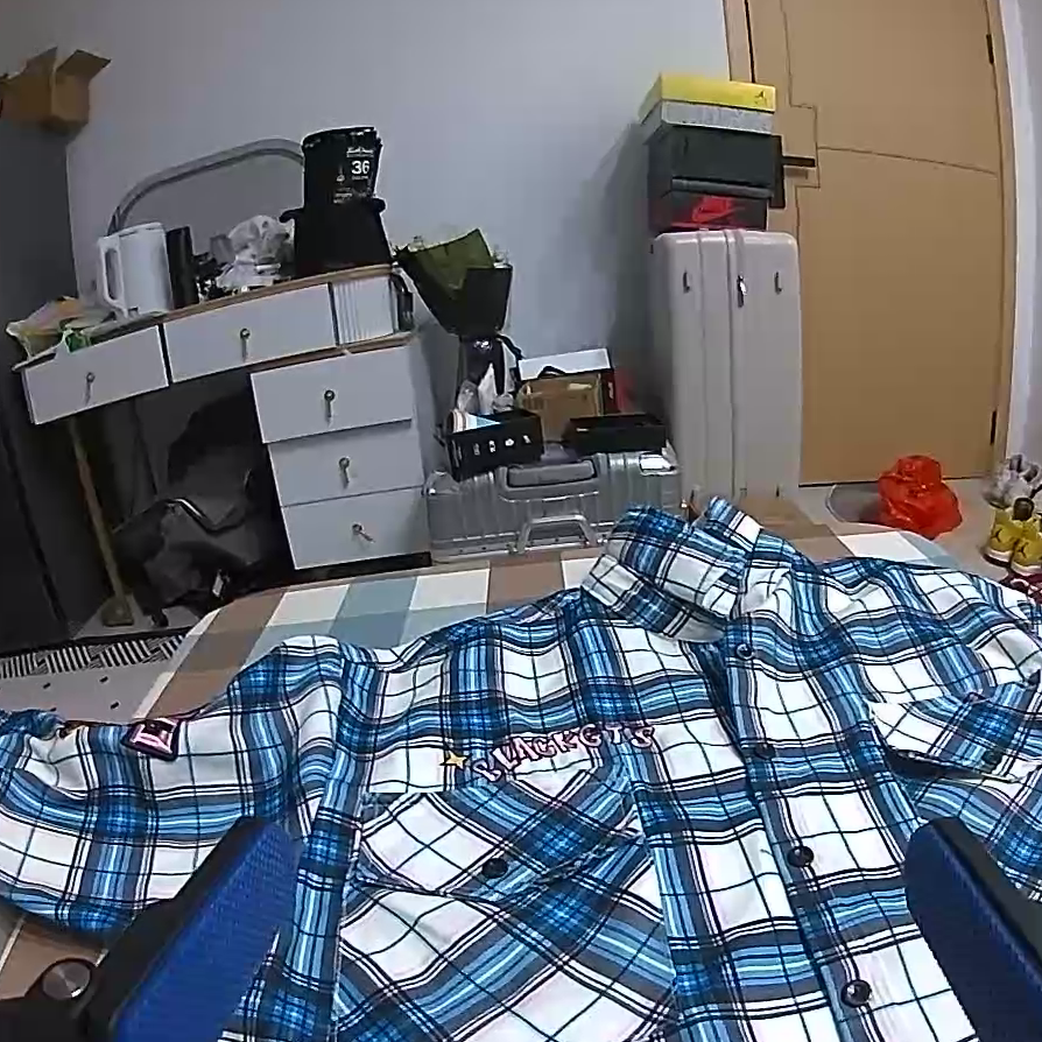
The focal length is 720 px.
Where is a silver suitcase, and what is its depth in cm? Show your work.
Position in the image: (529, 506)
Endpoints: (429, 518), (681, 491)
Span in pixels = sqrt((681 - 429)**2 + (518 - 491)**2) = 253 px
Actual span ~ 47.1 cm
Distance from the camera = focal length * actual span / span in pixels = 720 * 47.1 / 253 = 134.0 cm
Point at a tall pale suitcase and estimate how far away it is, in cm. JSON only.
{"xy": [724, 290], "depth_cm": 136.3}
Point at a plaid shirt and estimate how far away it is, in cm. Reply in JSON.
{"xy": [600, 1032], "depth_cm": 24.6}
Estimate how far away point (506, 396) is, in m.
1.409
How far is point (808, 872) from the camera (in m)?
0.310
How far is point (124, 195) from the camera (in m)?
1.420
